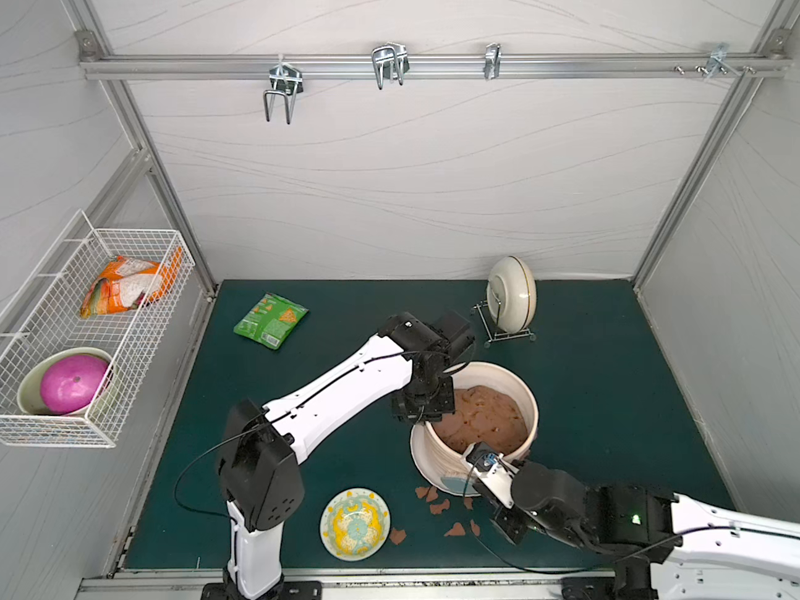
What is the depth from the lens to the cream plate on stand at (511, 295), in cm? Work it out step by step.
Physical size ≈ 17.7 cm
Edges: (511, 256), (511, 334)
Size in the image = 334 − 256 = 78 px
Focal length ≈ 450 px
Depth = focal length × physical size / size in the image = 450 × 17.7 / 78 = 102.1 cm
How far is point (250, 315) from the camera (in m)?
1.129
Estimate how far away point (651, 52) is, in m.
0.835
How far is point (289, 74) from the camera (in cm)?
79.9
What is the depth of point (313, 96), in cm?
87.5
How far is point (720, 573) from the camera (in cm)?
58.4
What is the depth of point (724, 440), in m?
0.963
